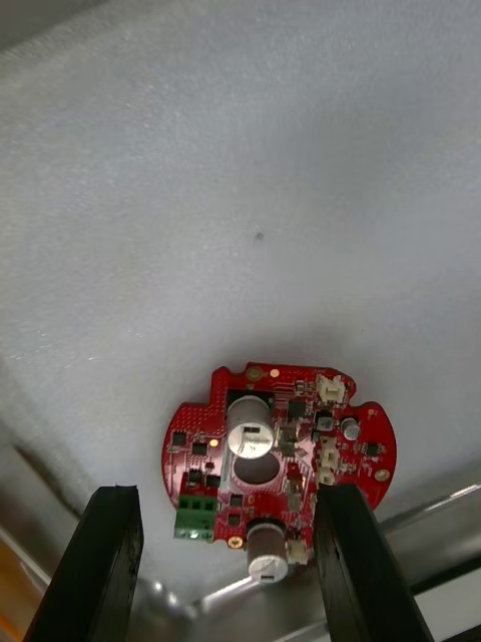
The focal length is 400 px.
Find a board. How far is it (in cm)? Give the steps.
Pixel: (282, 456)
Endpoints: (196, 540), (352, 380)
Apparent size = √((352 - 196)² + (540 - 380)²) = 223 px
True size ≈ 8.5 cm
Depth = focal length × true size / apparent size = 400 × 8.5 / 223 = 15.2 cm
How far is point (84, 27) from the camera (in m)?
0.102
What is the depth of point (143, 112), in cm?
11.1
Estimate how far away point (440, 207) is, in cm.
13.3
